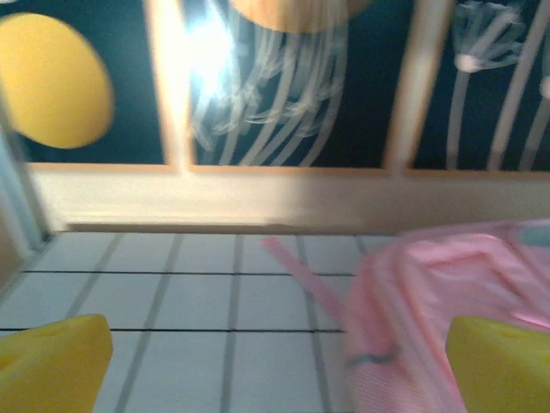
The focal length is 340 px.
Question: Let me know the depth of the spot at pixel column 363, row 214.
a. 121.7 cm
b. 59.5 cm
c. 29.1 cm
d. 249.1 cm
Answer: b

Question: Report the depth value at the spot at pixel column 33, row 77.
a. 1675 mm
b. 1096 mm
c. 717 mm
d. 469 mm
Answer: d

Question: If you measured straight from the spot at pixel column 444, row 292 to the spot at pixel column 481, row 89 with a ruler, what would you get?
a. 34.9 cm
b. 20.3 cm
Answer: a

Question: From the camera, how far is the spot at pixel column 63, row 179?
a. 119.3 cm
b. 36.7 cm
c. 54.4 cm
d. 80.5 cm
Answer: c

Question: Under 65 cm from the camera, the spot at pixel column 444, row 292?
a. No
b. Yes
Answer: b

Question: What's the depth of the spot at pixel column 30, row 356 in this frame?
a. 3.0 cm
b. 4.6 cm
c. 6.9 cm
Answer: c

